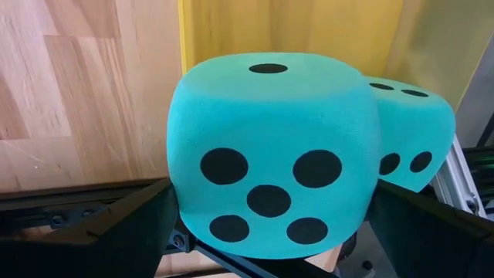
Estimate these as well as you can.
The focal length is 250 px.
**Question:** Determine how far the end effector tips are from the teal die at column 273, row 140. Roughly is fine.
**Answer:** Around 3 centimeters, I'd say.

